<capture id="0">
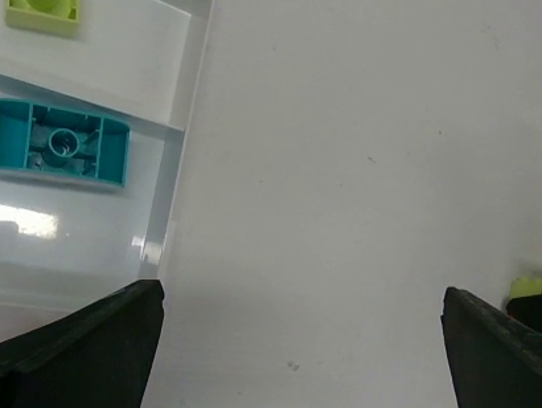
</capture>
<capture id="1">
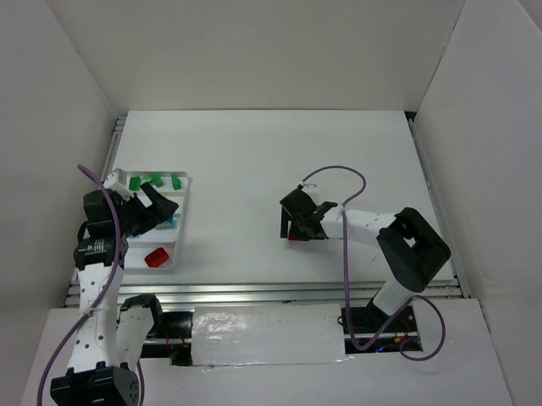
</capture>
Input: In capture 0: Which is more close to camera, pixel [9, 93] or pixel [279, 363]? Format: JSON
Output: {"result": "pixel [9, 93]"}
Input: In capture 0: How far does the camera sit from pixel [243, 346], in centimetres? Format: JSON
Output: {"result_cm": 33.4}
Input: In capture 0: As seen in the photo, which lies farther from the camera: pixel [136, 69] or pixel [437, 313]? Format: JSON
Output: {"result": "pixel [437, 313]"}
